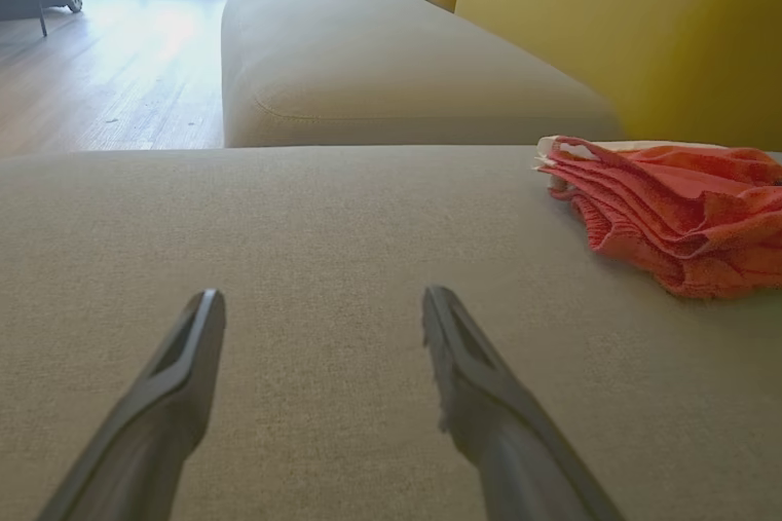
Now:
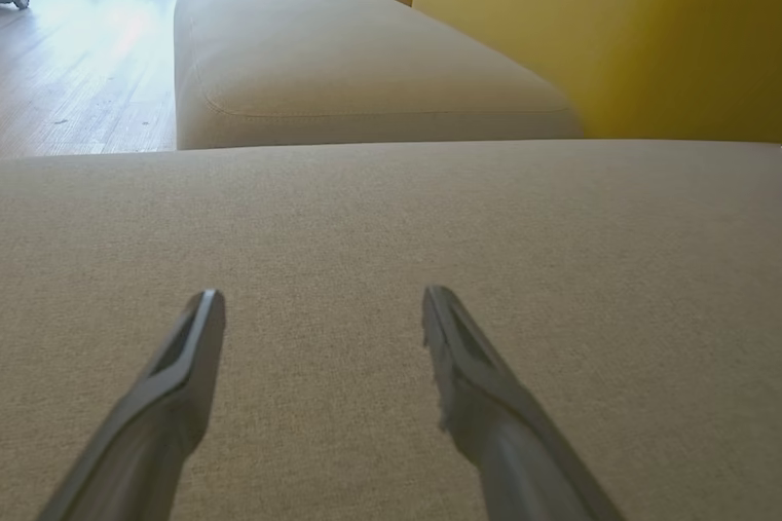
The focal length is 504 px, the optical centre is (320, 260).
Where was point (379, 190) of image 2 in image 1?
[422, 188]
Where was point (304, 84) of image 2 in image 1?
[349, 88]
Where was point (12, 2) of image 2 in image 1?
[67, 6]
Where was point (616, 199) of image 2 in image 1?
hidden
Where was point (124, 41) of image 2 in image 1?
[172, 44]
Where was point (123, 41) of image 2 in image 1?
[171, 44]
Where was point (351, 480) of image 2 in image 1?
[396, 437]
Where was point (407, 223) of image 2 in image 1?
[449, 218]
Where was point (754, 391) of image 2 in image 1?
[777, 382]
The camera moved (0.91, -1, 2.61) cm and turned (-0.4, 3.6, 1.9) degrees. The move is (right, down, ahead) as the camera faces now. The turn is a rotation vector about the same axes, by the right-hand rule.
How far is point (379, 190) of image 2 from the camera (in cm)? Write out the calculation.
Match in image 1: (422, 188)
Lens distortion: small
With the camera's turn undone = (422, 188) rotated by (0.4, -3.6, -1.9) degrees = (387, 182)
Shift in x = 387 - 379 = 8 px, too small to triangulate
Estimated depth ≈ 35.9 cm
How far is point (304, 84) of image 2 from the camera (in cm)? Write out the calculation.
Match in image 1: (349, 88)
Lens distortion: small
With the camera's turn undone = (349, 88) rotated by (0.4, -3.6, -1.9) degrees = (312, 84)
Shift in x = 312 - 304 = 8 px, too small to triangulate
Estimated depth ≈ 65.2 cm
